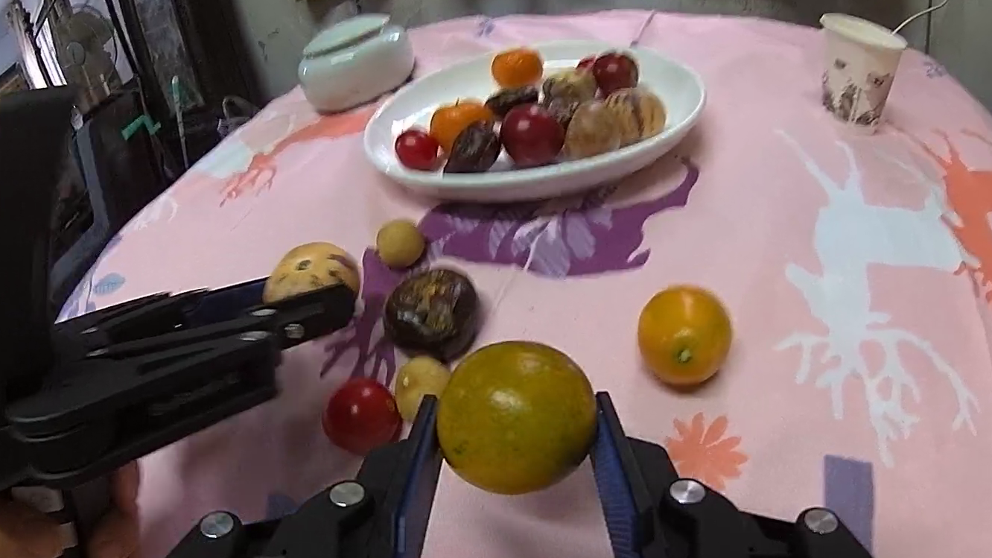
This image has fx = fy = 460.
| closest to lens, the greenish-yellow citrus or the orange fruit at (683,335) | the greenish-yellow citrus |
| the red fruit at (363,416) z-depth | 7 inches |
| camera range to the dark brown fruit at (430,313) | 8 inches |
